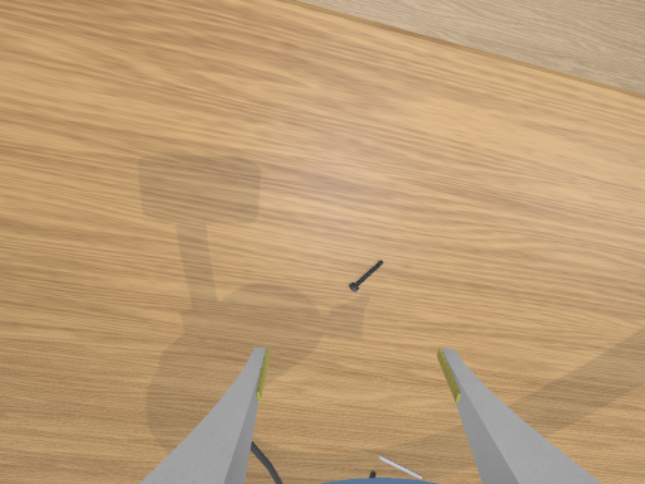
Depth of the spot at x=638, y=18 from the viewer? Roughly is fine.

90 cm

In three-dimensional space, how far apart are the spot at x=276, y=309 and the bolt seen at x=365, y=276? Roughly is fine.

6 cm

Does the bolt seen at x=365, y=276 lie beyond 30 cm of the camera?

No

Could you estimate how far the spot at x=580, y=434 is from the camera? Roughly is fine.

28 cm

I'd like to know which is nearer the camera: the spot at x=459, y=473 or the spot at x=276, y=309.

The spot at x=276, y=309

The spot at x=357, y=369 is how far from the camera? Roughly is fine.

23 cm

